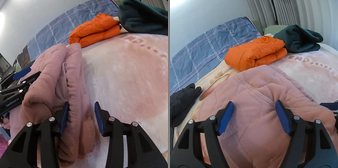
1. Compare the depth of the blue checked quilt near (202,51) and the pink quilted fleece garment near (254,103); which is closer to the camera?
Pretty sure it's the pink quilted fleece garment.
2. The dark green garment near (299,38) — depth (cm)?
It's about 29.3 cm away.
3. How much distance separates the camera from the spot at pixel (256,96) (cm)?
It's 13.0 cm away.
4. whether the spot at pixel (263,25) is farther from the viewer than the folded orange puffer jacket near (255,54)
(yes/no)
Yes.
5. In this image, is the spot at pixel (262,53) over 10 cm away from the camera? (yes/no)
Yes.
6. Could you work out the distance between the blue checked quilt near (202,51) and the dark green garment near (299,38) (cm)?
98.9 cm
